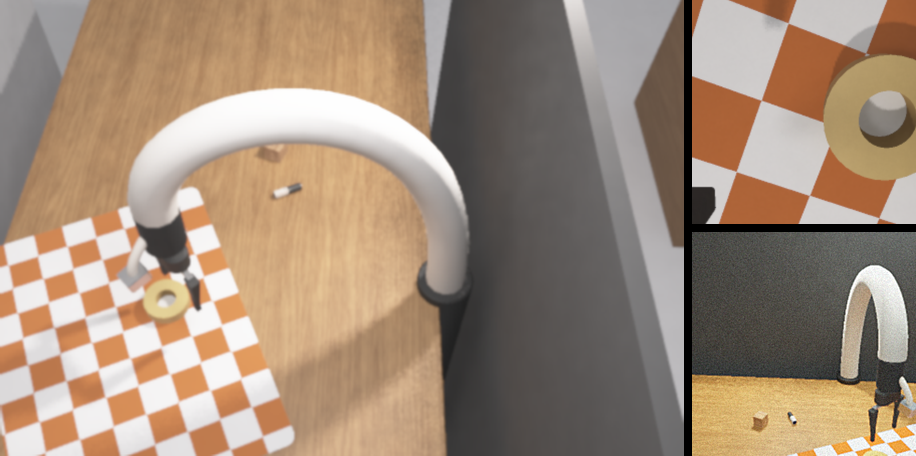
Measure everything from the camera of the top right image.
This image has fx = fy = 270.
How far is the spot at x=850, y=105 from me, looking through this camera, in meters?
0.144 m
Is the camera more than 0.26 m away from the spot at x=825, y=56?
nope
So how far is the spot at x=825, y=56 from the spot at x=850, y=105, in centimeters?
3.4 cm
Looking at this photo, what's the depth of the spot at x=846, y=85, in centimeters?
14.1 cm
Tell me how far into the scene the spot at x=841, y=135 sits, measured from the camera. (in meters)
0.148 m
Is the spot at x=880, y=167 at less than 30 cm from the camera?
yep
